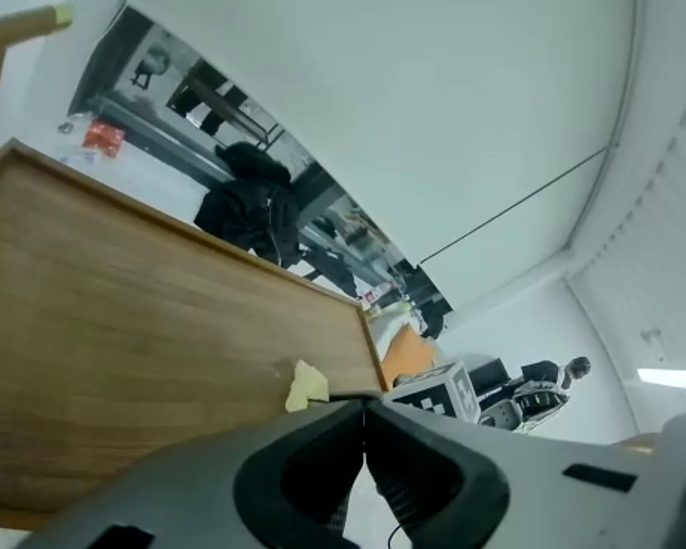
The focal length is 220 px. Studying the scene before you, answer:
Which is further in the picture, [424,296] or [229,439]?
[424,296]

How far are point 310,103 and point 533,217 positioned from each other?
1.768 metres

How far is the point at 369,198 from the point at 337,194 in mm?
138

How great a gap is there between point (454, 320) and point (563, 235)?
1673mm

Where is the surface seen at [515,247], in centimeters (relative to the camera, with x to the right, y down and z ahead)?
(155.6, -27.1, 172.1)

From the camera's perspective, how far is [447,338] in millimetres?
2848

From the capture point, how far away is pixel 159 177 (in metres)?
0.586

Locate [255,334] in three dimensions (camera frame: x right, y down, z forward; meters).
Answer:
(-0.112, 0.074, 0.271)

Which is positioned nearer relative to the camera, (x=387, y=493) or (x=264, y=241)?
(x=387, y=493)

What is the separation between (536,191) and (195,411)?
1.836 meters

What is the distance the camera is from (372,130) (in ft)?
2.256

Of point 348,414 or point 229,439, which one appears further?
point 348,414

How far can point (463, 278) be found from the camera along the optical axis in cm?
190.8

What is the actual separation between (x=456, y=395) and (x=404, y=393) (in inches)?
1.86

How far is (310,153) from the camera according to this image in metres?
0.709

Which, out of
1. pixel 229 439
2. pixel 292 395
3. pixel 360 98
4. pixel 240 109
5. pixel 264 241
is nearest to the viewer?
pixel 229 439

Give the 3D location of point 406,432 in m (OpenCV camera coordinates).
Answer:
(0.023, 0.058, 0.070)

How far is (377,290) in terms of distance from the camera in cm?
138.7

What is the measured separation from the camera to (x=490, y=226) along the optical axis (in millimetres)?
1344

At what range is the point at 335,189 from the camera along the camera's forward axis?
89.4 centimetres

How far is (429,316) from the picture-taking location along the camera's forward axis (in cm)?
237.8

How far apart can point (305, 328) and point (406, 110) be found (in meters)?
0.754

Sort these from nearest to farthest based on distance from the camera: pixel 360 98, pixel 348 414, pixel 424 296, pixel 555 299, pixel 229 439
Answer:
pixel 229 439 < pixel 348 414 < pixel 360 98 < pixel 424 296 < pixel 555 299
